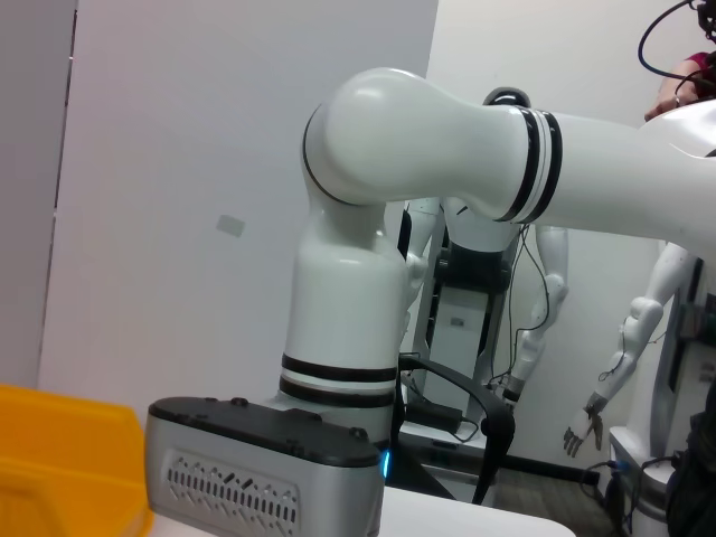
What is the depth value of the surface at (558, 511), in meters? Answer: 2.527 m
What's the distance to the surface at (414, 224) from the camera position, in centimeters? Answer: 238.5 cm
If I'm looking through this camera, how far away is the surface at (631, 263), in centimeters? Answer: 271.6 cm
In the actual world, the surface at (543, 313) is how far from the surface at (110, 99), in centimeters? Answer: 182.2 cm
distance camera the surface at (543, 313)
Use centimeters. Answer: 231.5 cm
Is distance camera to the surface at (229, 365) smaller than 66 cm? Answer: no
